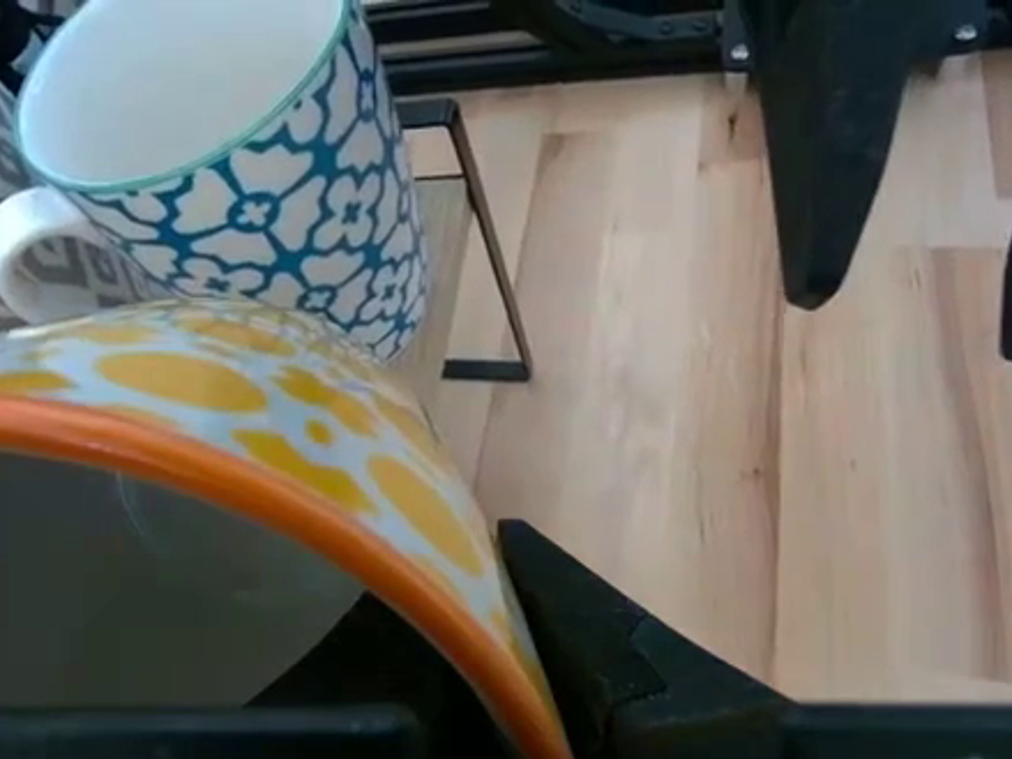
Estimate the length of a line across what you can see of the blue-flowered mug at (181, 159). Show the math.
Actual span ≈ 9.2 cm
Opposite edges: (18, 142), (410, 184)
Span in pixels = √((410 - 18)² + (184 - 142)²) = 394 px
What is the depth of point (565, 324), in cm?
40.5
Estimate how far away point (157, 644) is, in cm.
15.8
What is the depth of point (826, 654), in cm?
30.0
